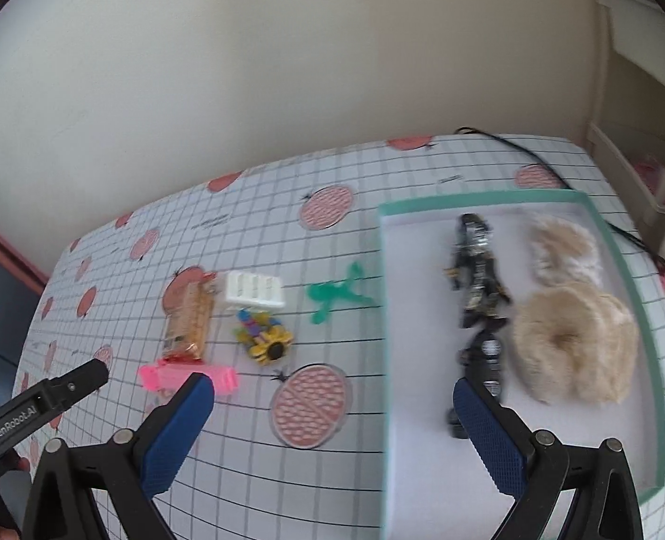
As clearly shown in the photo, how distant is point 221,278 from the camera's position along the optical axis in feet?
1.007

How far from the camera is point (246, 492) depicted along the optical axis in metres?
0.171

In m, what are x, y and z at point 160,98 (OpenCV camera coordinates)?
(-0.302, -0.312, 0.381)

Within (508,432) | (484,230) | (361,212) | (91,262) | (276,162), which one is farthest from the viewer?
(91,262)

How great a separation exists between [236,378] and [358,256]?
0.515 ft

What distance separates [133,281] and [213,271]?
0.566 feet

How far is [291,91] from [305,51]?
2.83 inches

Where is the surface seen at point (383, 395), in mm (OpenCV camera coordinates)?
(38, 90, 194)

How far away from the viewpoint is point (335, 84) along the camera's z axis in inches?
14.75

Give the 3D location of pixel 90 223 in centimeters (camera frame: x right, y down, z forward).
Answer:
(-73.4, -16.0, 64.4)

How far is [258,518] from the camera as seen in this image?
0.156m

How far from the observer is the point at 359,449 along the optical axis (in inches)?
6.89

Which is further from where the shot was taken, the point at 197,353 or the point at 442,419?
the point at 197,353

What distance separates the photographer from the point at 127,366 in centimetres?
27.6

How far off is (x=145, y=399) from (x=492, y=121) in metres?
0.618

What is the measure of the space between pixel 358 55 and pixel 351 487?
49.4 cm

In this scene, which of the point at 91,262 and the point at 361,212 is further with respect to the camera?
the point at 91,262

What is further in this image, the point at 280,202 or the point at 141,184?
the point at 141,184

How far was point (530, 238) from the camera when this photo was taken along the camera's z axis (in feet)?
0.726

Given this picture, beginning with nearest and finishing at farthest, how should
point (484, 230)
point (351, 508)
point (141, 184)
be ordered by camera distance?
point (351, 508), point (484, 230), point (141, 184)

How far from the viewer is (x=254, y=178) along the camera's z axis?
404 millimetres

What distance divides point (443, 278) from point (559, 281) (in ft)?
0.338

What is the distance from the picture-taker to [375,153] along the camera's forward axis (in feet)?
1.174
